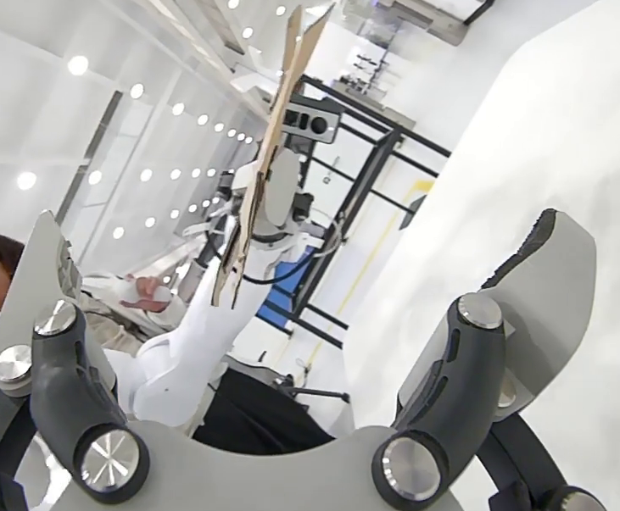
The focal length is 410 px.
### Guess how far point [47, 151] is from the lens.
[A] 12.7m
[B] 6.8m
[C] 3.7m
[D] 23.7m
C

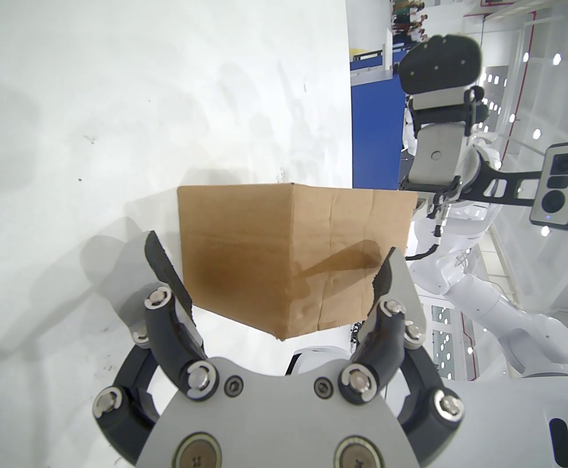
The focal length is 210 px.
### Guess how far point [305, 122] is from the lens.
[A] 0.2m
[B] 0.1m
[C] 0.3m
C

